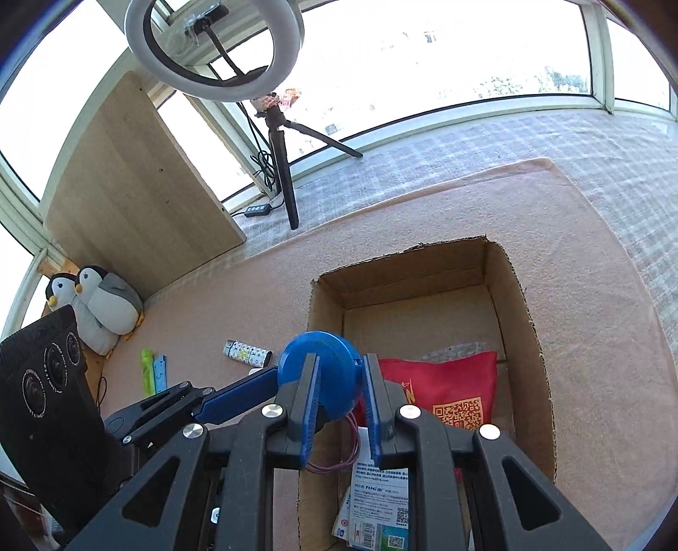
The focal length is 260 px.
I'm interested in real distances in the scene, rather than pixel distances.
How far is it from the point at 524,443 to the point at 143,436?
0.256 m

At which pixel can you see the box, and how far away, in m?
(407,288), 0.250 m

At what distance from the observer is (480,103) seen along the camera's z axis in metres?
0.381

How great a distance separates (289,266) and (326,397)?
0.269m

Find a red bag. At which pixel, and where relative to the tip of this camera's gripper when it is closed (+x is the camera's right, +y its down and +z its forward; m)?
(444, 381), offset (0.074, 0.027, 0.042)

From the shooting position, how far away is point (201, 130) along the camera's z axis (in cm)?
40.1

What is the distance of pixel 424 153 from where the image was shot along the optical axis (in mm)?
387

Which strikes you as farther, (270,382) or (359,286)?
(359,286)

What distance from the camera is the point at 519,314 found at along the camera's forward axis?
161 millimetres

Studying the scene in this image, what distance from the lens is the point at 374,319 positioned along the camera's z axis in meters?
0.266

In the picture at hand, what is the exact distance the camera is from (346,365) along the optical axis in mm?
123

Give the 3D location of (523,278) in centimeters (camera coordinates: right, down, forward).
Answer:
(18.7, -1.6, 22.0)

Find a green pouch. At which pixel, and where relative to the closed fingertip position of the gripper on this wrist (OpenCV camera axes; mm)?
(147, 368), offset (-367, 103, 255)

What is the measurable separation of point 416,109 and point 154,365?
0.721m

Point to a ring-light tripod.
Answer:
(284, 170)

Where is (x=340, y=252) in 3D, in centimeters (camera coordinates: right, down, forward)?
(0.0, -5.4, 34.0)

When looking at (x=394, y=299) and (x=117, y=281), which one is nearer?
(x=394, y=299)

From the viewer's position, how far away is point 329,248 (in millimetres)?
352

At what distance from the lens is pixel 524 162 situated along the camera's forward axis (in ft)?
0.937

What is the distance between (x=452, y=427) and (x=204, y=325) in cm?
41.1

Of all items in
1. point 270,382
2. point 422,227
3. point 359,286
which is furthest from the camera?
point 422,227
